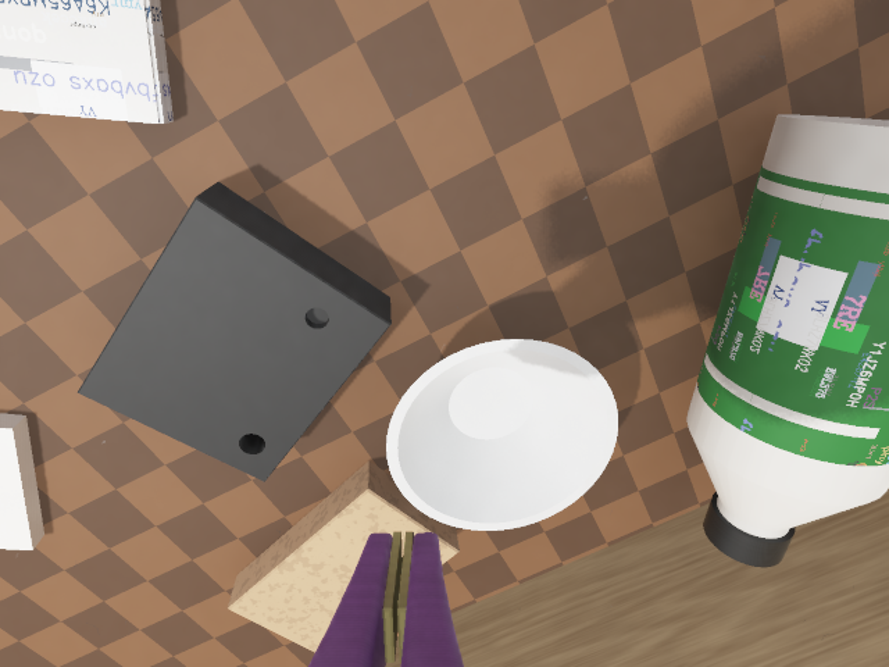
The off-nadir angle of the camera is 27 deg.
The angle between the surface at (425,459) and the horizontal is 50 deg.
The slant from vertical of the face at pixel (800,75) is 90 deg.
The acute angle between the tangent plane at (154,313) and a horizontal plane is 0 deg.
